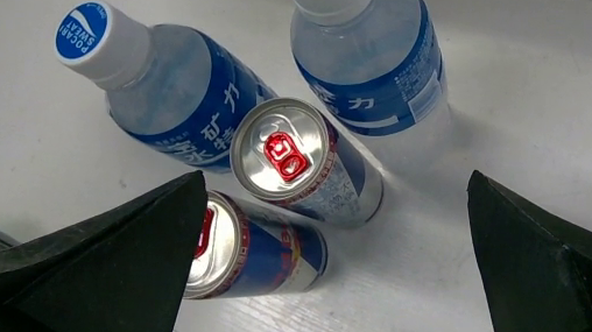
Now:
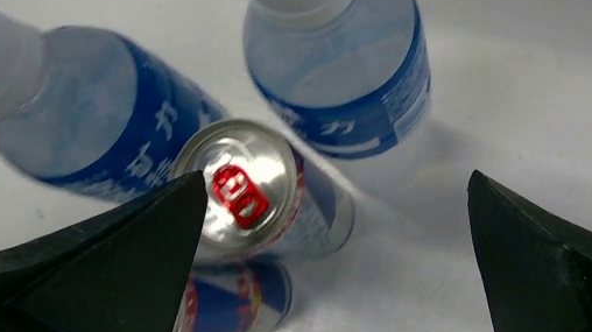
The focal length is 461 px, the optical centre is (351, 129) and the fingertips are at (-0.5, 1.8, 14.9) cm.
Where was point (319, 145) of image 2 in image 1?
[349, 121]
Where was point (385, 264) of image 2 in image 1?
[409, 237]
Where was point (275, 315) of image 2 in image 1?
[312, 271]
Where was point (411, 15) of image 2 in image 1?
[418, 15]
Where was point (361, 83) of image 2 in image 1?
[378, 66]
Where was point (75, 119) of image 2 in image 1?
[165, 93]
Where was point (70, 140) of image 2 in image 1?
[160, 109]
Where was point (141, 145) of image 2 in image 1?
[212, 114]
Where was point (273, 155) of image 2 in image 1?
[312, 129]
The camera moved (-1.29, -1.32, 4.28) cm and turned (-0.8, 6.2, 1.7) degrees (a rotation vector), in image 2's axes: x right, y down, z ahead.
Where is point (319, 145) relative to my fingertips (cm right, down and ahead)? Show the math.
Match in image 1: (349, 121)
Lens distortion: small
With the camera's turn undone = (349, 121) rotated by (0.8, -6.2, -1.7) degrees = (299, 115)
Parallax in y = 115 − 145 = -30 px
Pixels from centre = 115 − 129 = -14 px
Depth = (focal length × move down − pixels from centre × move ahead) / parallax = (461 × (-1.32) − (-14) × 4.28) / (-30) = (-608.52 − (-59.92)) / (-30) = -548.6 / (-30) = 18.3 cm
Right of the camera = (x − centre x) × depth / focal length = (319 − 351) × 18.3 / 461 = -1.3 cm
Down from the camera = (y − centre y) × depth / focal length = (145 − 129) × 18.3 / 461 = 0.6 cm
From the fingertips = (right, down, depth) − fingertips = (-1.3, 0.6, 18.3) − (-0.5, 1.8, 14.9) = (-0.8, -1.2, 3.4) cm
Would closing now pinch that exact spot? no
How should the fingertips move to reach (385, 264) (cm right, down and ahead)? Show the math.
Match in image 1: (409, 237)
Lens distortion: small
With the camera's turn undone = (409, 237) rotated by (0.8, -6.2, -1.7) degrees = (362, 228)
Parallax in y = 228 − 264 = -36 px
Pixels from centre = 228 − 129 = 99 px
Depth = (focal length × move down − pixels from centre × move ahead) / parallax = (461 × (-1.32) − 99 × 4.28) / (-36) = (-608.52 − 423.72) / (-36) = -1032.24 / (-36) = 28.7 cm
Right of the camera = (x − centre x) × depth / focal length = (385 − 351) × 28.7 / 461 = 2.1 cm
Down from the camera = (y − centre y) × depth / focal length = (264 − 129) × 28.7 / 461 = 8.4 cm
From the fingertips = (right, down, depth) − fingertips = (2.1, 8.4, 28.7) − (-0.5, 1.8, 14.9) = (2.6, 6.6, 13.8) cm
Would closing now pinch that exact spot? no
